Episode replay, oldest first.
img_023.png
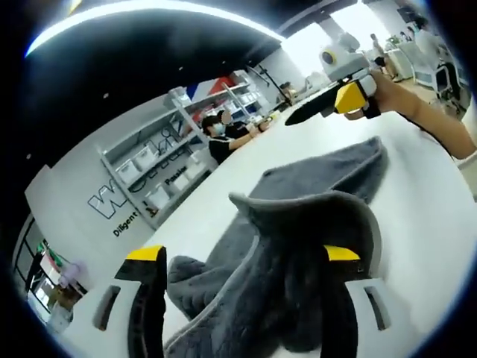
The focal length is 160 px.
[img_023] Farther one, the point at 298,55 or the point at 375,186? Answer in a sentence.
It's the point at 298,55.
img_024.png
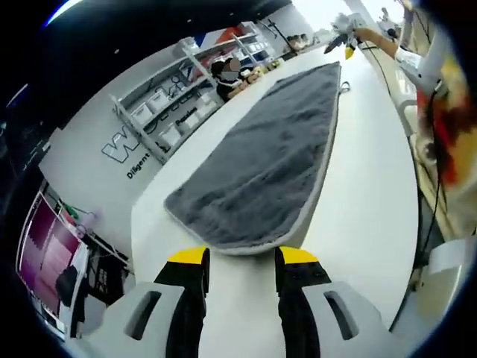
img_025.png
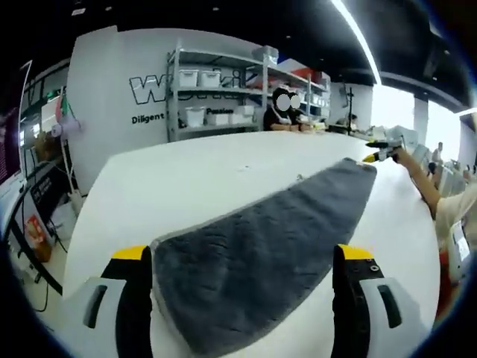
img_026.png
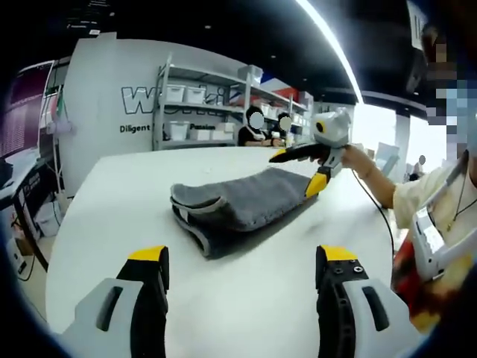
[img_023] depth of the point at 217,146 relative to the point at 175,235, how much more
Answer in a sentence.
Depth difference is 96 centimeters.
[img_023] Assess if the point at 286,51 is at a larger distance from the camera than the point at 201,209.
yes
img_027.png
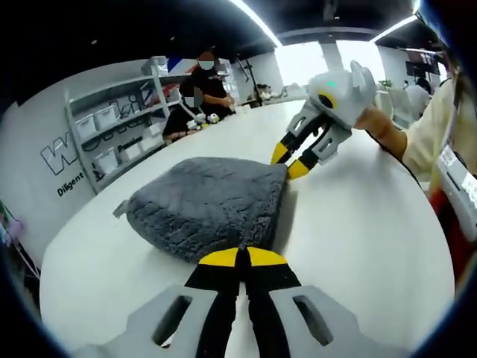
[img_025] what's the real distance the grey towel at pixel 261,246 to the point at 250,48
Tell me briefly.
Around 359 centimeters.
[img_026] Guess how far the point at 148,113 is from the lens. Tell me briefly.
205 centimeters.
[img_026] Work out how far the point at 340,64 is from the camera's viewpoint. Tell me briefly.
Depth: 242 centimeters.
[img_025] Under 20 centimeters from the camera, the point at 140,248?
yes
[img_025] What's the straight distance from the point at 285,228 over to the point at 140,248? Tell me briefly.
Somewhere around 19 centimeters.
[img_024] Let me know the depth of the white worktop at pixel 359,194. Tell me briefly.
Looks like 11 centimeters.
